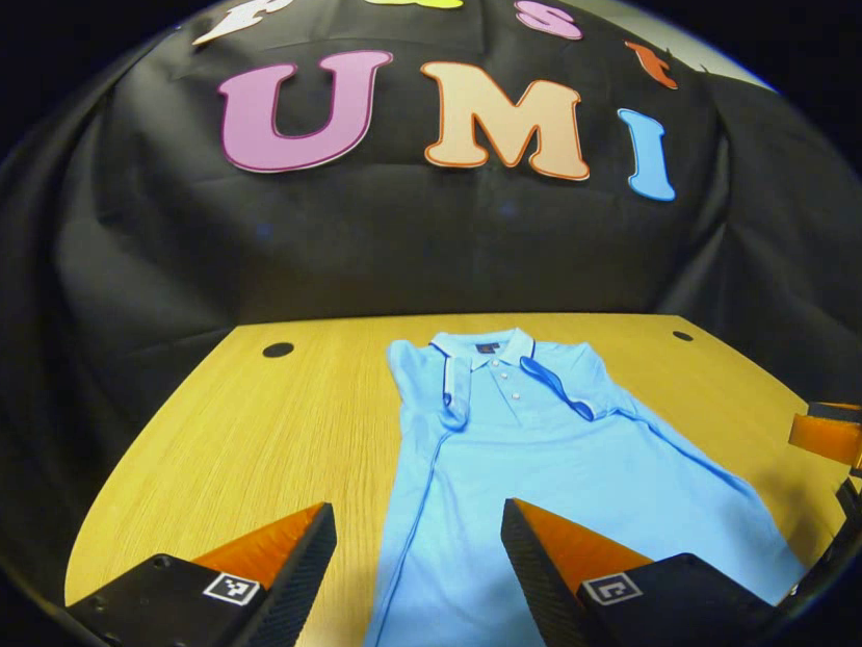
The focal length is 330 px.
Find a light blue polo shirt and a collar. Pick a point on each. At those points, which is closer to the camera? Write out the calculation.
Light blue polo shirt: at (522, 425), depth: about 32.7 cm
Collar: at (458, 345), depth: about 48.0 cm
Depths: 32.7 < 48.0
Closer to the camera: light blue polo shirt
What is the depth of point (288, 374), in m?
0.42
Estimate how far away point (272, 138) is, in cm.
38.3
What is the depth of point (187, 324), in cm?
52.4
